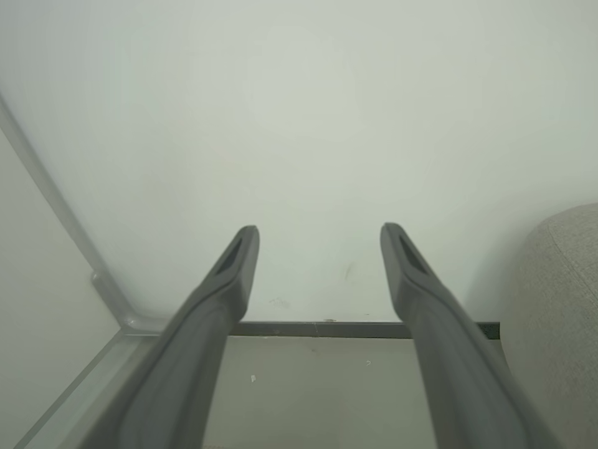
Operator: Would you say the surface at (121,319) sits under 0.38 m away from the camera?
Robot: no
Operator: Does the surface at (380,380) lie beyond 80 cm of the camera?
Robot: no
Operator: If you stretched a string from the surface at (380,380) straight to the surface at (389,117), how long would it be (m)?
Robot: 0.482 m
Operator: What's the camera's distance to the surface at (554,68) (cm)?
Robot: Its depth is about 34.8 cm.
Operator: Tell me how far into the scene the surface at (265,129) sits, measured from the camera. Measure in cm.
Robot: Roughly 48.4 cm.
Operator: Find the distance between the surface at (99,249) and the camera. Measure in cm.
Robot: The camera is 73.8 cm from the surface at (99,249).
